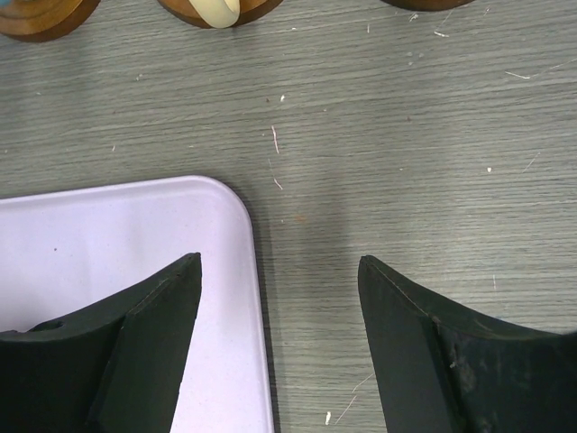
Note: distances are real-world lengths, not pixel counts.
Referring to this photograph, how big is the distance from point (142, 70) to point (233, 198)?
0.102 m

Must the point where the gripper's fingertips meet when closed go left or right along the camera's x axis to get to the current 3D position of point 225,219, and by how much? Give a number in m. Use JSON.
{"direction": "left", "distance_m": 0.033}

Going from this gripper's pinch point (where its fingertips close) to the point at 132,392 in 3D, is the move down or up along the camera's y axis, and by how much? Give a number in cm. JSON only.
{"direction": "down", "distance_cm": 2.3}

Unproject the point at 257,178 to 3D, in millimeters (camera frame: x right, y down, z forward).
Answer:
(-16, -26, 214)

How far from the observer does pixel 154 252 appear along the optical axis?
0.730 ft

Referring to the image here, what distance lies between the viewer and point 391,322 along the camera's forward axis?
10.4cm

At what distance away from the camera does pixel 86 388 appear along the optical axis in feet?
0.212

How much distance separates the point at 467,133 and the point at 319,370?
0.529 feet

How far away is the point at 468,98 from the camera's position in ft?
0.641

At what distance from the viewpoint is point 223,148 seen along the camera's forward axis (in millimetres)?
216

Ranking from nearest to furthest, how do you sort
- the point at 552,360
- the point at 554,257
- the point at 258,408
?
the point at 552,360 < the point at 554,257 < the point at 258,408

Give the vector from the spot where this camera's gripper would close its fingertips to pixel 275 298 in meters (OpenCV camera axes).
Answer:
(-0.003, 0.029, 0.065)

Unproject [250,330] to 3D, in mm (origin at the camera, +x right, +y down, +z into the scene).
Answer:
(-20, 67, 215)

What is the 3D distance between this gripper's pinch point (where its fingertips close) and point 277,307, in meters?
0.074

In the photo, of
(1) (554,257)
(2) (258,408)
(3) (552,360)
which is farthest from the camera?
(2) (258,408)

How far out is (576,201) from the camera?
0.620ft

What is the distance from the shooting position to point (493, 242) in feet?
0.641

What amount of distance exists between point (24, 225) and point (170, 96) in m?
0.132

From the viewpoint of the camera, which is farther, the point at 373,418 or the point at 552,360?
the point at 373,418

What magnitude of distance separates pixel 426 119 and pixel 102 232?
0.210 m

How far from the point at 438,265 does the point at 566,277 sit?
6.7 cm

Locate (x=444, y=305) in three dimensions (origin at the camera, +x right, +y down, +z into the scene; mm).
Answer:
(41, 22, 89)

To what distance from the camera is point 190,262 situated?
135mm

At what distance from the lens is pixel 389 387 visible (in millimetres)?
108

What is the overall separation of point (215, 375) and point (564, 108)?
25.1 centimetres

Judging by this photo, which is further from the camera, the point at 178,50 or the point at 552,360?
the point at 178,50

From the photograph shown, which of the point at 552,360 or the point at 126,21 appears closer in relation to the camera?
the point at 552,360
